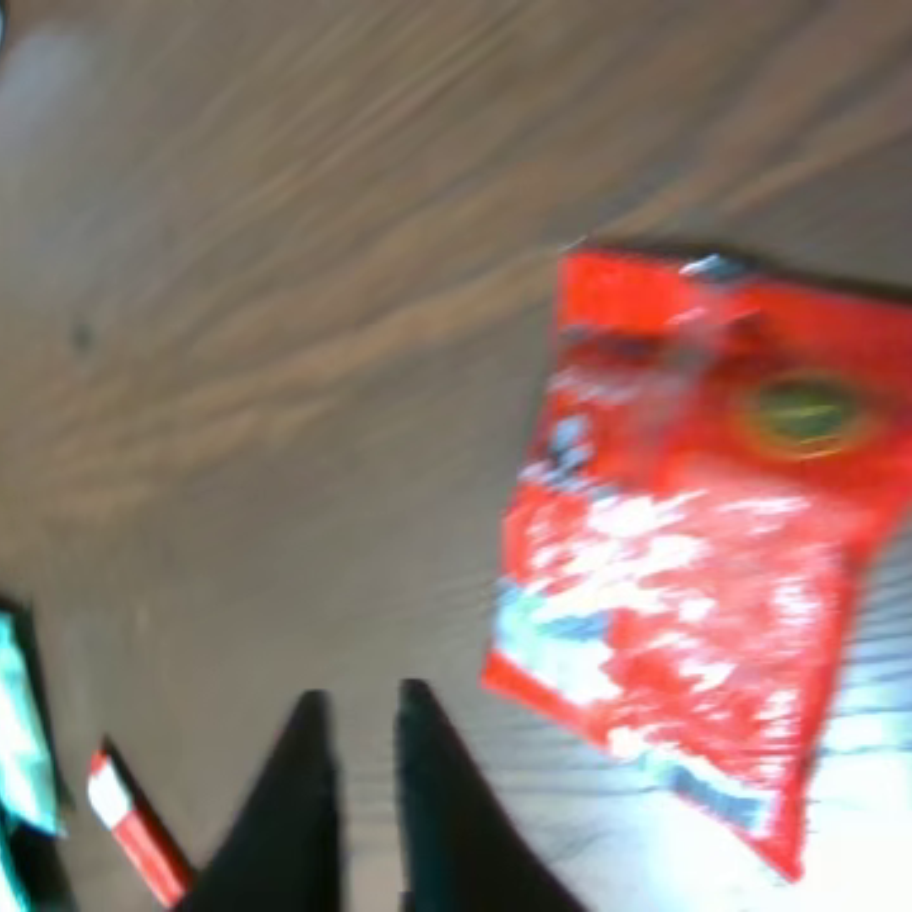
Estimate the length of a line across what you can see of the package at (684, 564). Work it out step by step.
True span ≈ 14.6 cm
Edge pixels: (609, 750), (797, 287)
Span in pixels = √((797 − 609)² + (750 − 287)²) = 500 px
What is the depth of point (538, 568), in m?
0.247
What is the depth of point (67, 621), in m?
0.438
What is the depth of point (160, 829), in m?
0.430
